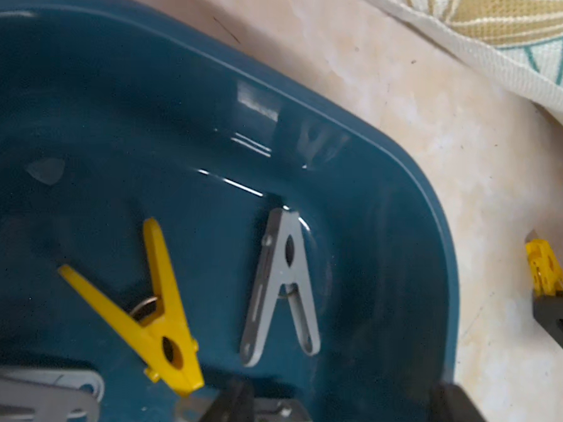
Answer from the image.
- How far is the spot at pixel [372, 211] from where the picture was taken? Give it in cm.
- Around 15.8 cm.
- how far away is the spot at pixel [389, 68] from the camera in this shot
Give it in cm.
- Around 21.9 cm.
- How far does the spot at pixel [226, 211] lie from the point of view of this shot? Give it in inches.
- Around 6.6 in.
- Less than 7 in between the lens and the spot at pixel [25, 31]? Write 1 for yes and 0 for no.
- 1
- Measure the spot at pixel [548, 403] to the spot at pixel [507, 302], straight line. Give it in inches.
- Around 3.0 in.
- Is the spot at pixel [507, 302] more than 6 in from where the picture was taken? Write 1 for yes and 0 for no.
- 1
